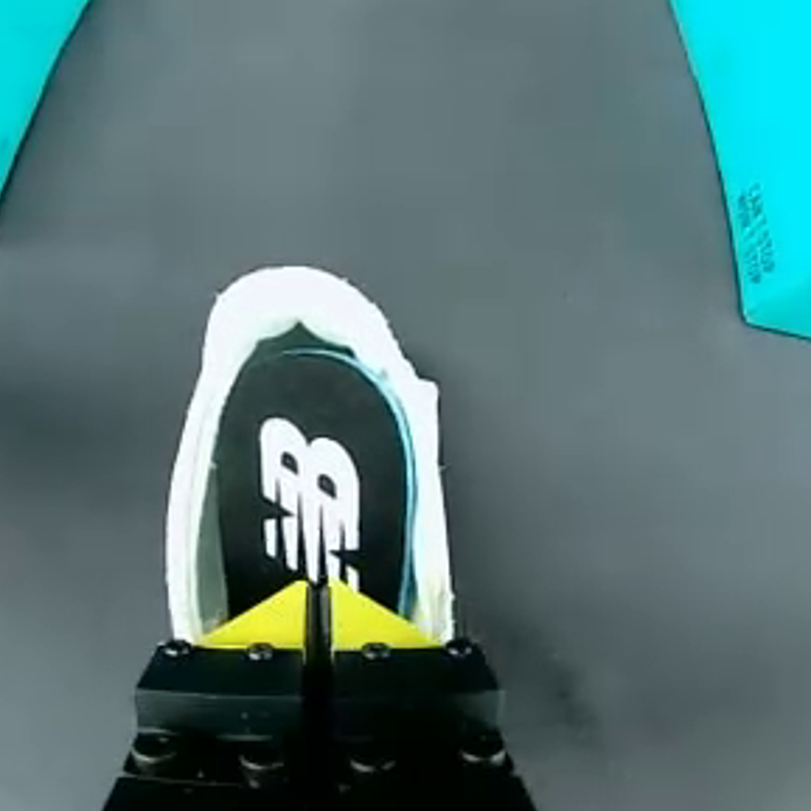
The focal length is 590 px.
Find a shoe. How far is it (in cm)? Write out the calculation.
Position in the image: (304, 478)
Endpoints: (179, 452), (437, 455)
Span in pixels = sqrt((437 - 179)^2 + (455 - 452)^2) = 258 px
True span ≈ 7.3 cm
Distance from the camera = focal length * true span / span in pixels = 590 * 7.3 / 258 = 16.7 cm
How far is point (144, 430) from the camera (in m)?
0.255
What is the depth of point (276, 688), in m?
0.072
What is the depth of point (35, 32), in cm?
28.8
